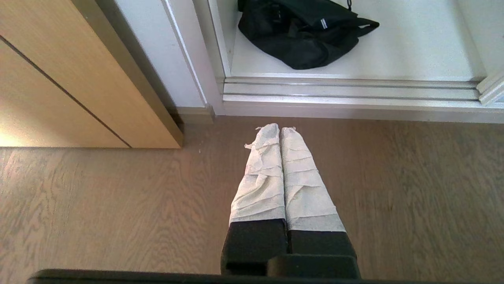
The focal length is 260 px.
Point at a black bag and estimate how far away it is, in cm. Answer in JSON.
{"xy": [303, 33], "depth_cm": 72.9}
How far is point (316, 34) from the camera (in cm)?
76.9
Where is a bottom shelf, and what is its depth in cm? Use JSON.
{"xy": [413, 47], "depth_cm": 80.8}
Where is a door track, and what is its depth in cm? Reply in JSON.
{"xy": [346, 88], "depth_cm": 76.3}
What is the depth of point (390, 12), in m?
0.870
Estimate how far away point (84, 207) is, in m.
0.745
